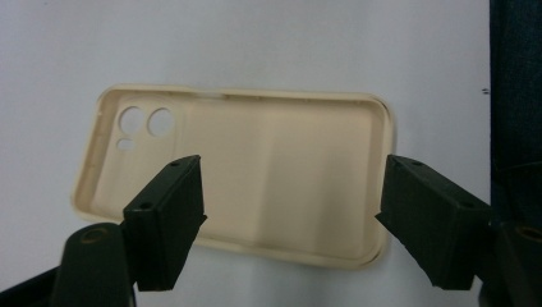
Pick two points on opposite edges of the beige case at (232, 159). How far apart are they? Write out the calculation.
Actual size ≈ 8.6 cm
Edges: (226, 248), (238, 90)
Apparent size = √((238 − 226)² + (248 − 90)²) = 158 px
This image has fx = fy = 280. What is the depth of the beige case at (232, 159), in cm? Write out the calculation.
Distance from the camera = focal length × actual size / apparent size = 280 × 8.6 / 158 = 15.2 cm
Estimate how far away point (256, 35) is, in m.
0.169
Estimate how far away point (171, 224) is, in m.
0.074
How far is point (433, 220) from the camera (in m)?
0.071
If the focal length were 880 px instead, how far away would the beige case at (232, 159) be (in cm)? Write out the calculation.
Distance from the camera = focal length × actual size / apparent size = 880 × 8.6 / 158 = 47.9 cm
